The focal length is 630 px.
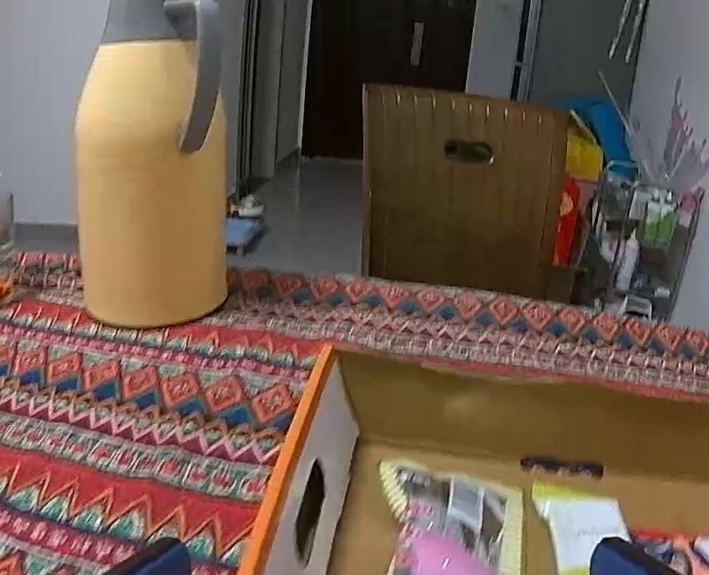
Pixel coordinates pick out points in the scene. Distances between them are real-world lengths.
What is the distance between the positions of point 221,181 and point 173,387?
192 mm

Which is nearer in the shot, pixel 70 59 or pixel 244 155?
pixel 70 59

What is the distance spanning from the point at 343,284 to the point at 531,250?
2.087 feet

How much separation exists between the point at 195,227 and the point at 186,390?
150 mm

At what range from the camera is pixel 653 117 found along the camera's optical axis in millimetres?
2371

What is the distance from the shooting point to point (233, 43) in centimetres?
312.7

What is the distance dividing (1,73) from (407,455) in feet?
9.997

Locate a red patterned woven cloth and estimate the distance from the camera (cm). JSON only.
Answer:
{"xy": [82, 433], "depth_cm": 38.7}

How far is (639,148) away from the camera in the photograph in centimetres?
252.0

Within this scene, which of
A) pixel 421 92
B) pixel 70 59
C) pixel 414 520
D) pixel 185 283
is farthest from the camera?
pixel 70 59

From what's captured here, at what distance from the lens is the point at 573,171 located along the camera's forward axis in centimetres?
243.2

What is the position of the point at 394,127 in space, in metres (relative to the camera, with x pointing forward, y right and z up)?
(1.091, 0.067, 0.286)

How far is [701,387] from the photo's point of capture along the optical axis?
0.510 meters

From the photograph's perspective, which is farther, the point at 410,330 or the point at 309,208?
the point at 309,208

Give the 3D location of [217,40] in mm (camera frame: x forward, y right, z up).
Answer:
(439, -103, 187)

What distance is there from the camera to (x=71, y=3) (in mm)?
2435

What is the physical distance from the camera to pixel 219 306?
1.911ft

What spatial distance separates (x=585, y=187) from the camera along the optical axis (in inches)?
82.93
